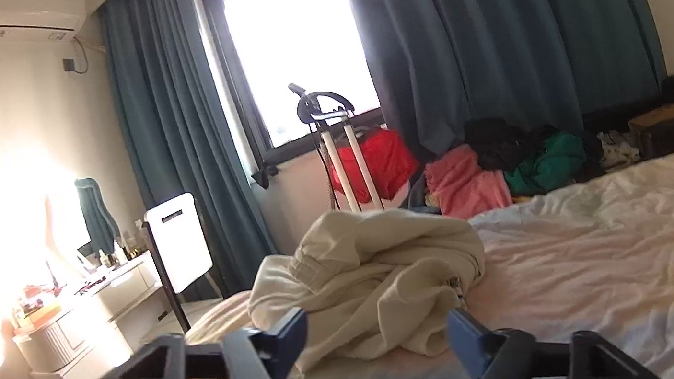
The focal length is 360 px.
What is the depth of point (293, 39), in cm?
169.5
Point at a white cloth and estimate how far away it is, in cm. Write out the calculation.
Pixel: (376, 281)
Edges: (326, 213), (343, 355)
Apparent span = √((343 − 326)² + (355 − 213)²) = 143 px
Real span ≈ 20.2 cm
Depth = focal length × real span / apparent span = 360 × 20.2 / 143 = 50.9 cm
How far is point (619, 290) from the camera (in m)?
0.369
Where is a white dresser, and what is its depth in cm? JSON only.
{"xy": [81, 344], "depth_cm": 89.3}
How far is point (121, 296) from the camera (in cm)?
116.2
